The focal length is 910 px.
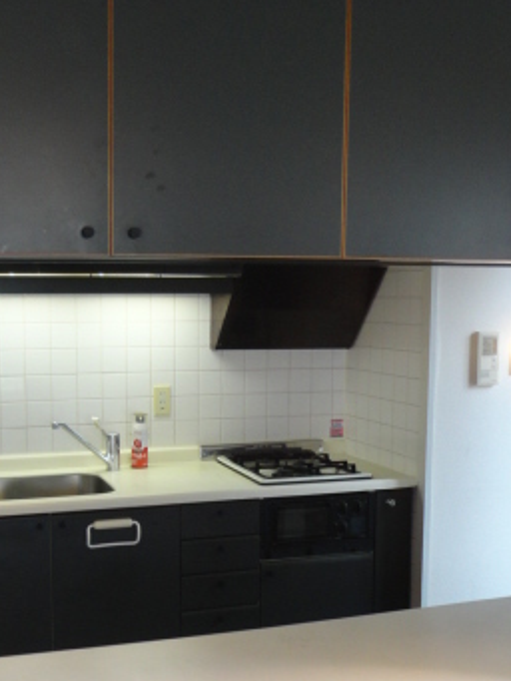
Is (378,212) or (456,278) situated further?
(456,278)

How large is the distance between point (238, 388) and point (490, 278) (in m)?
1.22

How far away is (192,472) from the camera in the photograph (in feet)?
12.8

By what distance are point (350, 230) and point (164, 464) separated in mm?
2309

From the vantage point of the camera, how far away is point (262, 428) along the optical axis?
434 cm

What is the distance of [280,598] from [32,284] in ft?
5.44

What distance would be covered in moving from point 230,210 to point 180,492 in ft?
6.10

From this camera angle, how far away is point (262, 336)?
4190mm

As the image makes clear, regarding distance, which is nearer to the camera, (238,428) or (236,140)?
(236,140)

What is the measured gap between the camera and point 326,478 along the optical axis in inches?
149

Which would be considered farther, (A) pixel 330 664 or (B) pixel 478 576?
(B) pixel 478 576

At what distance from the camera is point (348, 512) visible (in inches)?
149

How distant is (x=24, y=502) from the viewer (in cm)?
328

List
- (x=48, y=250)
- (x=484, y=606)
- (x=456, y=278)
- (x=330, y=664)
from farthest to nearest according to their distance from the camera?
(x=456, y=278), (x=484, y=606), (x=330, y=664), (x=48, y=250)

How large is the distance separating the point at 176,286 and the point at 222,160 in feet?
6.80

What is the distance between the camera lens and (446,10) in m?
2.07

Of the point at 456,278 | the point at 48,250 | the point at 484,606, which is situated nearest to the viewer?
the point at 48,250

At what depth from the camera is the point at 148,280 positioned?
3914 millimetres

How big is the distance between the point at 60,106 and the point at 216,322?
7.96 feet

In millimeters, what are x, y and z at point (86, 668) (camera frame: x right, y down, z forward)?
(-380, 739, 1992)

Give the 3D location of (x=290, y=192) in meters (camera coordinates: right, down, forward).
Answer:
(0.07, -0.31, 1.95)

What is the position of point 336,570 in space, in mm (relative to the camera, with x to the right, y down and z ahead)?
(338, 964, 3806)

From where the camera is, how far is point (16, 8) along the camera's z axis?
1.71 meters
